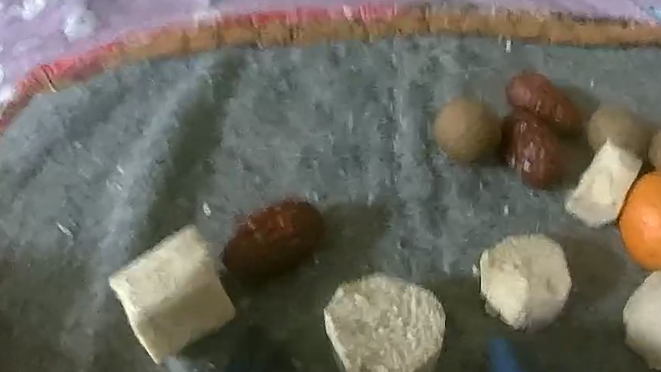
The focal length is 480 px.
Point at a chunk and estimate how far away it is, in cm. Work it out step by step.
Location: (383, 338)
Edge pixels: (335, 356), (445, 315)
Span in pixels = √((445 − 335)² + (356 − 315)²) = 117 px
Real span ≈ 2.9 cm
Distance = focal length × real span ÷ span in pixels = 480 × 2.9 ÷ 117 = 11.9 cm
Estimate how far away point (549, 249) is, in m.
0.126
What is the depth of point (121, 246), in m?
0.133
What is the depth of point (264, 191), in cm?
14.9
